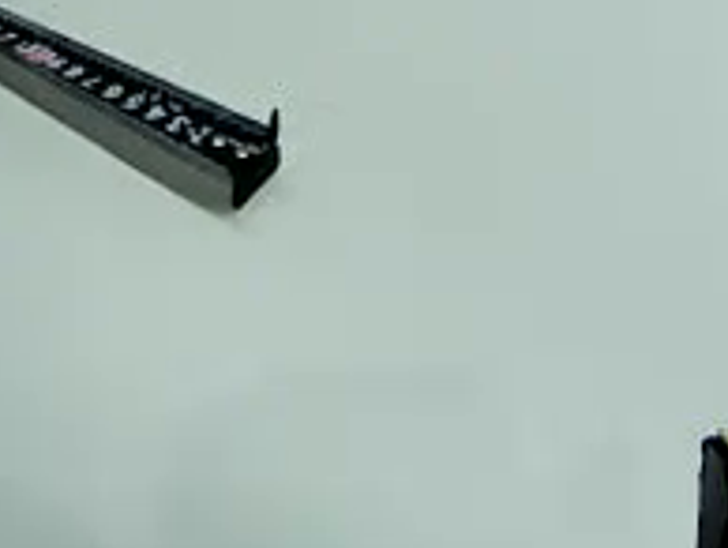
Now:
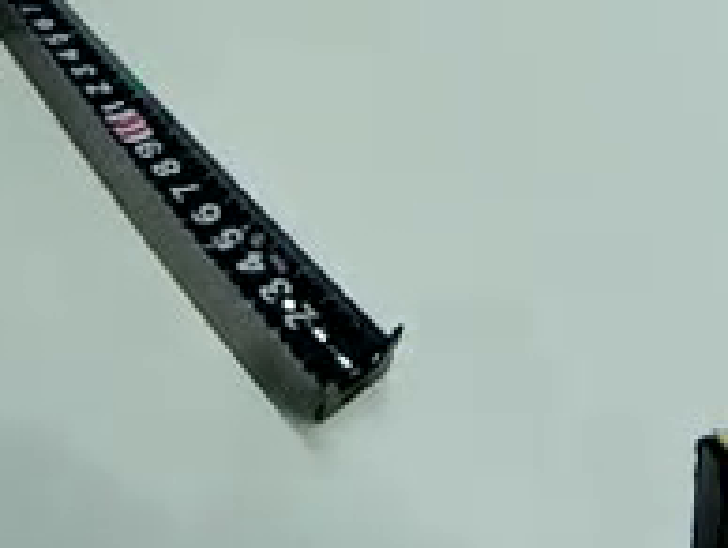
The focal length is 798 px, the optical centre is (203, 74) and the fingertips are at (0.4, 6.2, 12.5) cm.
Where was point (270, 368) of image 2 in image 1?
[190, 187]
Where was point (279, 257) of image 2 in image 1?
[175, 103]
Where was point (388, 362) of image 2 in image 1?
[280, 150]
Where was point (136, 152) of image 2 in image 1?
[47, 68]
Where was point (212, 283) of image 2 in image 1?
[130, 135]
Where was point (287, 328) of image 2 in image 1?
[193, 145]
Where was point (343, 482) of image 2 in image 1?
[269, 247]
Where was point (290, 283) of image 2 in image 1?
[188, 117]
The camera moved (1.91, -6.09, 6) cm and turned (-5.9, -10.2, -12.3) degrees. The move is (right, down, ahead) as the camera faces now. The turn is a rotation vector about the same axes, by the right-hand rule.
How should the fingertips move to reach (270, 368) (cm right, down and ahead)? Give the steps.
Match in image 1: (190, 187)
Lens distortion: significant, but it mostly cancels in the depth
With the camera's turn undone = (190, 187) rotated by (5.9, 10.2, 12.3) degrees = (317, 115)
Disparity in y = 115 - 368 = -253 px
Pixels from centre = 115 - 74 = 41 px
Depth = (focal length * move down - pixels from centre * move ahead) / disparity = (798 * (-6.09) - 41 * 6) / (-253) = (-4859.82 - 246) / (-253) = -5105.82 / (-253) = 20.2 cm
Right of the camera ≈ 1.8 cm
Down from the camera ≈ 7.8 cm
From the fingertips = (right, down, depth) - fingertips = (1.8, 7.8, 20.2) - (0.4, 6.2, 12.5) = (1.4, 1.6, 7.7) cm
Between the fingers? no
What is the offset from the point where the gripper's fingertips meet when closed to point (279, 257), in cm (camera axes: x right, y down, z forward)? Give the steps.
Match in image 1: (175, 103)
Lens distortion: small
With the camera's turn undone = (175, 103) rotated by (5.9, 10.2, 12.3) degrees = (320, 30)
Disparity in y = 30 - 257 = -227 px
Pixels from centre = 30 - 74 = -44 px
Depth = (focal length * move down - pixels from centre * move ahead) / disparity = (798 * (-6.09) - (-44) * 6) / (-227) = (-4859.82 - (-264)) / (-227) = -4595.82 / (-227) = 20.2 cm
Right of the camera ≈ 2.0 cm
Down from the camera ≈ 4.8 cm
From the fingertips = (right, down, depth) - fingertips = (2.0, 4.8, 20.2) - (0.4, 6.2, 12.5) = (1.6, -1.4, 7.7) cm
Between the fingers? no
